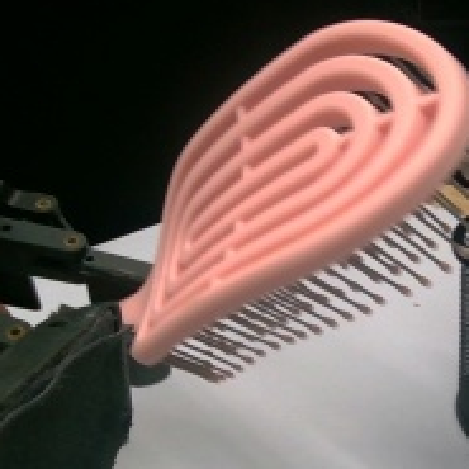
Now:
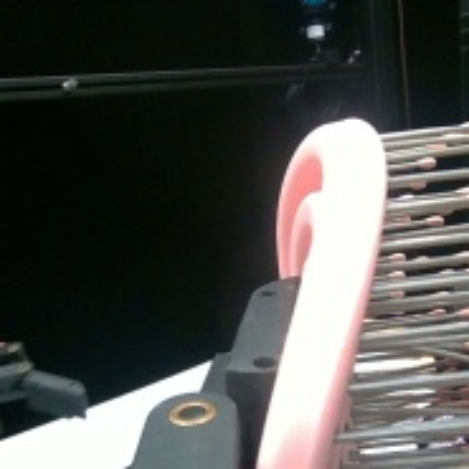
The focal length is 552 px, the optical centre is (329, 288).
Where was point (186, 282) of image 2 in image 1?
[174, 143]
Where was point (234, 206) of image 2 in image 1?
[223, 57]
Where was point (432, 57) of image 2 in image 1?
out of view
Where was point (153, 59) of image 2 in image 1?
out of view
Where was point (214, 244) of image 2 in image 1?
[202, 101]
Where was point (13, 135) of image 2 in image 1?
out of view
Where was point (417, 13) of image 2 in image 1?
out of view
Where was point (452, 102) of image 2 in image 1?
out of view
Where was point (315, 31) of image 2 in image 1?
out of view
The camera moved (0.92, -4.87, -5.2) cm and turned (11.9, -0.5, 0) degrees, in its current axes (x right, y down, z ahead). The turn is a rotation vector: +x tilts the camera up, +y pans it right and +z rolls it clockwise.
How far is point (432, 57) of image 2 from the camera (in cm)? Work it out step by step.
Same point in image 1: out of view, so can't triangulate
Estimated depth ≈ 137.0 cm
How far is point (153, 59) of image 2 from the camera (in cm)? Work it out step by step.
Same point in image 1: out of view, so can't triangulate
Estimated depth ≈ 116.7 cm
